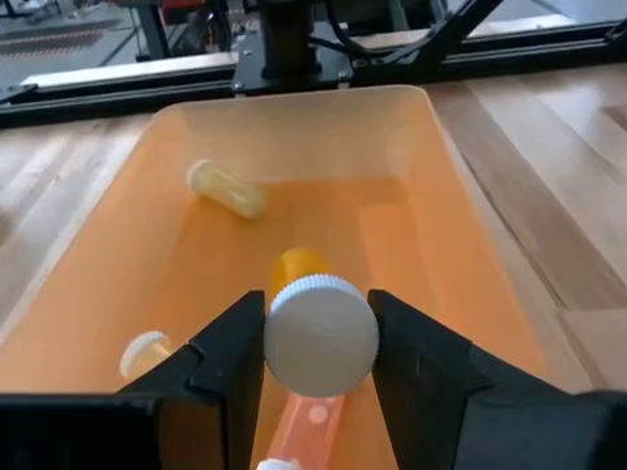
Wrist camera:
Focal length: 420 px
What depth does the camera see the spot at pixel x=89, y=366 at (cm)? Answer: about 19.3 centimetres
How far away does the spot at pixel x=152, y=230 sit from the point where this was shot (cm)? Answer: about 27.5 centimetres
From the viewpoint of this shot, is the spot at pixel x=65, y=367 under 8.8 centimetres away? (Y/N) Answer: N
